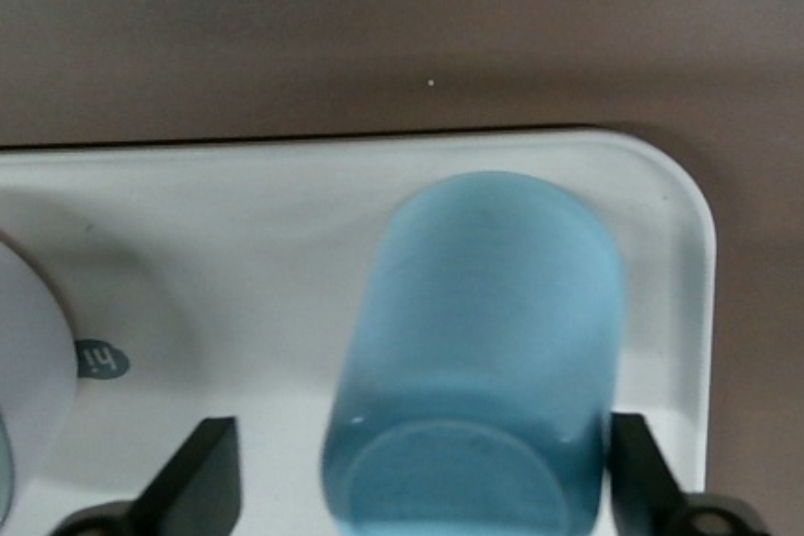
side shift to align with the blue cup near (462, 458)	Right by 1 centimetre.
